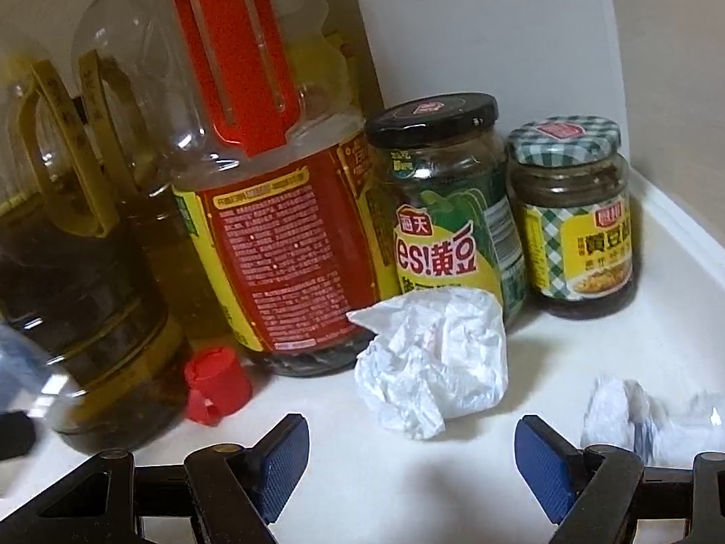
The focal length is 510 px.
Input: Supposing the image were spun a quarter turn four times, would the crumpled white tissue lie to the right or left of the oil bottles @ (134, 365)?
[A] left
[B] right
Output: B
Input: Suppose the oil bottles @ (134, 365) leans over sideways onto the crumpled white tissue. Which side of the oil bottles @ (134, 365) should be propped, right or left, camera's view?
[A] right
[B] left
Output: A
